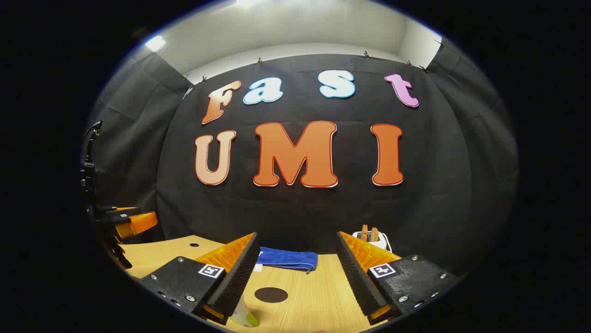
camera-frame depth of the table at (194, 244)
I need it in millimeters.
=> 513 millimeters.
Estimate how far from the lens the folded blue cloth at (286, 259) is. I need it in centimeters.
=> 48.5 centimeters.
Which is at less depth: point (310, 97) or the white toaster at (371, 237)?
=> The white toaster at (371, 237).
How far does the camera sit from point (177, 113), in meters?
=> 0.793 meters.
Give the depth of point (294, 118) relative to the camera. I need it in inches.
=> 24.9 inches.
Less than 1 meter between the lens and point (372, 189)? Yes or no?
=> Yes.
